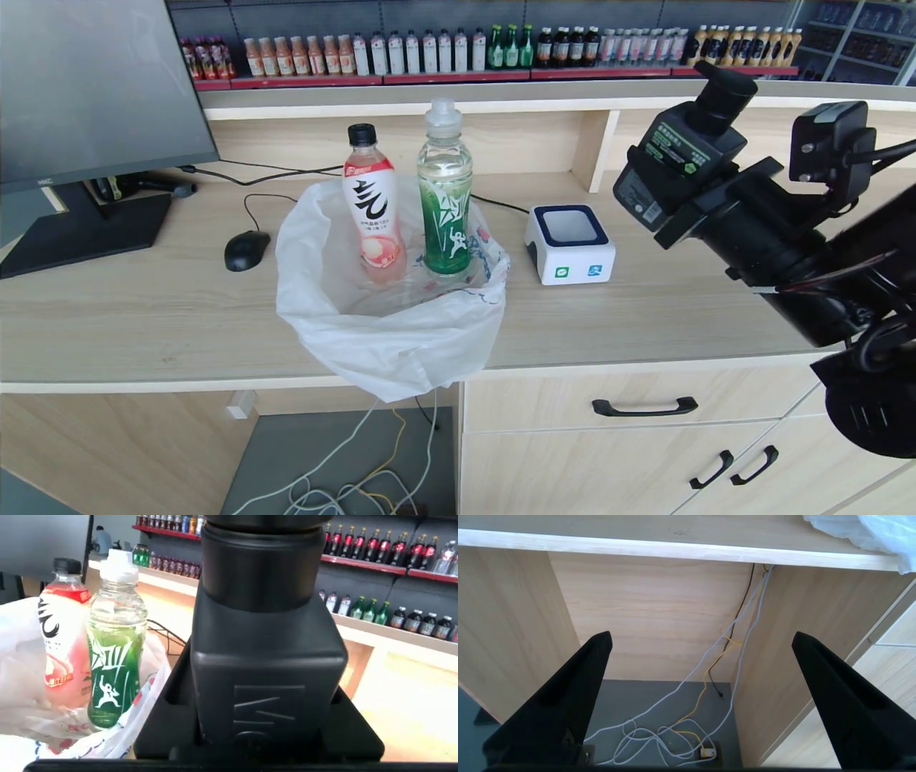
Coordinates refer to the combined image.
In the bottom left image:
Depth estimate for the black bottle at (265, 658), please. Around 5.2 cm
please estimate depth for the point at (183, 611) Around 62.8 cm
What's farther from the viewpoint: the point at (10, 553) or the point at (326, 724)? The point at (10, 553)
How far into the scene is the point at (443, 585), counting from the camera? Around 165.5 cm
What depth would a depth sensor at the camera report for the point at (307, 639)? Around 5.5 cm
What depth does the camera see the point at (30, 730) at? Around 29.5 cm
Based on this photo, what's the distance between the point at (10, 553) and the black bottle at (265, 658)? Around 94.4 cm
